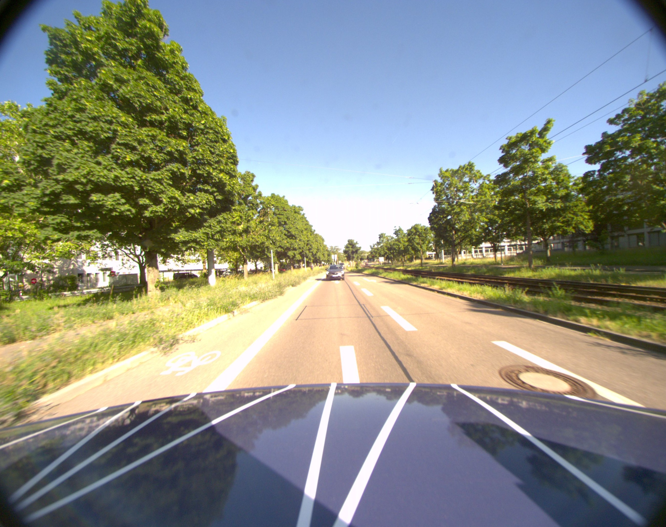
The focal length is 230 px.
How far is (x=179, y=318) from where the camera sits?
5.83 m

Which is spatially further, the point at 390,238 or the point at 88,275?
the point at 390,238

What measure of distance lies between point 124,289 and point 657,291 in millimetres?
34756

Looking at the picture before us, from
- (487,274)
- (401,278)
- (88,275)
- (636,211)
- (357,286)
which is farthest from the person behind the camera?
(88,275)

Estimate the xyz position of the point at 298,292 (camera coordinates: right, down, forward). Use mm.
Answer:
(-2221, 1624, 14333)

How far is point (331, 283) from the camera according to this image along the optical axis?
67.2ft

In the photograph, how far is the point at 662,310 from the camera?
22.7 feet

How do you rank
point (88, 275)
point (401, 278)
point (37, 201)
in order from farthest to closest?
point (88, 275)
point (401, 278)
point (37, 201)

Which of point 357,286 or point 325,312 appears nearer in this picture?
point 325,312

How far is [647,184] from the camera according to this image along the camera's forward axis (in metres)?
20.3

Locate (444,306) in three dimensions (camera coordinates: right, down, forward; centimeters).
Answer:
(389, 143, 829)

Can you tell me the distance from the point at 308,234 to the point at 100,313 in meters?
39.1

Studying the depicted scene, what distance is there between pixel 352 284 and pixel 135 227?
45.8 feet

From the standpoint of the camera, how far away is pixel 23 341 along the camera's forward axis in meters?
5.69

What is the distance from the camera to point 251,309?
25.4 ft

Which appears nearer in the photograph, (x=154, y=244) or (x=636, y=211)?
(x=154, y=244)

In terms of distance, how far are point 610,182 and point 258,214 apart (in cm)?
3067

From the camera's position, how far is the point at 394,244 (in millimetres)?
53943

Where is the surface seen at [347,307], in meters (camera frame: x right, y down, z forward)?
(0.50, 1.57, 8.99)

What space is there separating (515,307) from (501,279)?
12289 mm

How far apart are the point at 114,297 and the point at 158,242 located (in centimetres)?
1287

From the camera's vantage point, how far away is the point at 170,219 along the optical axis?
32.8ft

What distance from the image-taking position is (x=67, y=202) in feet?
24.8
